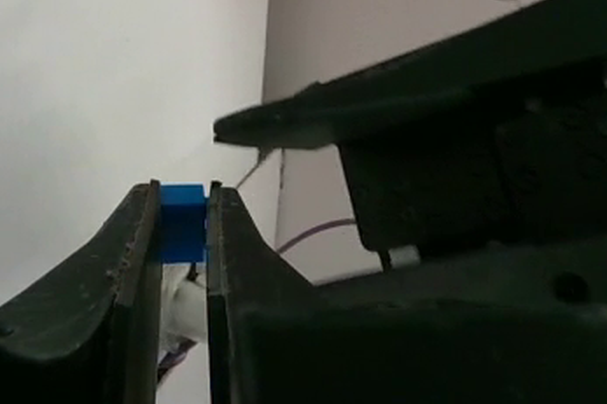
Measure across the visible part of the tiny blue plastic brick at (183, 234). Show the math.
True size ≈ 1.7 cm
Opposite edges: (183, 186), (183, 263)
Size in pixels = 263 − 186 = 77 px
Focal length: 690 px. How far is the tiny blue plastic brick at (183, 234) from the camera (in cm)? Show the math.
Depth = focal length × true size ÷ size in pixels = 690 × 1.7 ÷ 77 = 15.2 cm
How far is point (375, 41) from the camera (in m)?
0.83
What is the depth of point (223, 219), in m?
0.12
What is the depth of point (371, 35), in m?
0.83
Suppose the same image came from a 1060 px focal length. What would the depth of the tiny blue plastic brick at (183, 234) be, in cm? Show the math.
Depth = focal length × true size ÷ size in pixels = 1060 × 1.7 ÷ 77 = 23.4 cm
